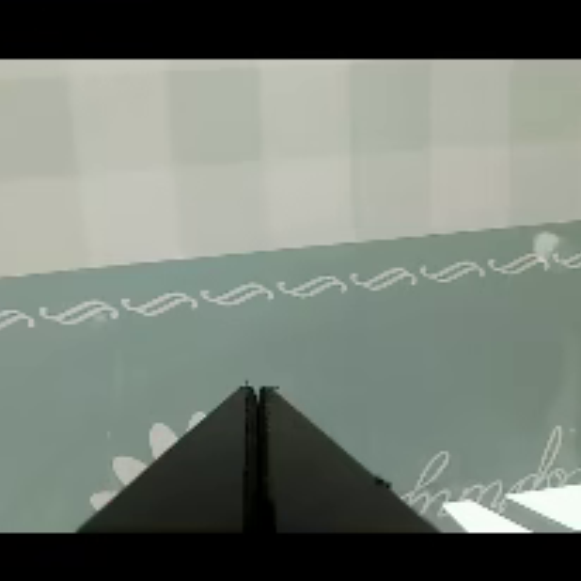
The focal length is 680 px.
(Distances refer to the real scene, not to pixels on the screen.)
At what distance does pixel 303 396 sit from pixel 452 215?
0.111 m

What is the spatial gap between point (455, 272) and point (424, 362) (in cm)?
4.6

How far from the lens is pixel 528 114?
323 mm

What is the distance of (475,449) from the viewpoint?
0.350 metres

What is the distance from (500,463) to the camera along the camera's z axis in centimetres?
35.6

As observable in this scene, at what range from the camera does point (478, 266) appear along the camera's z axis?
33.2 cm

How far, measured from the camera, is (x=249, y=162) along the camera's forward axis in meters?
0.295

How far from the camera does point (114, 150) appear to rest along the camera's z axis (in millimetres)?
280

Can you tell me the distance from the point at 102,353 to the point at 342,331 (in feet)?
0.362

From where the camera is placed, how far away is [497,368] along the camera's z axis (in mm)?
345

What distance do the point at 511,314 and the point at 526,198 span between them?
0.057 meters

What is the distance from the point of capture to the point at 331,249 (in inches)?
12.30

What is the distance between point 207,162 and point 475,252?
0.446 ft

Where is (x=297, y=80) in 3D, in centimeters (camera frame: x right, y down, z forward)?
(0.3, -9.0, 29.3)

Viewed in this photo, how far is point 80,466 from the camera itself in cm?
30.1

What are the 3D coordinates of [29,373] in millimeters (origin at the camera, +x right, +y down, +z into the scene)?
(-113, 36, 289)

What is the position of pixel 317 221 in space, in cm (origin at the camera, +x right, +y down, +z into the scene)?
(1.2, -3.1, 30.8)

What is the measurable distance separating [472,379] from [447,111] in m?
0.131
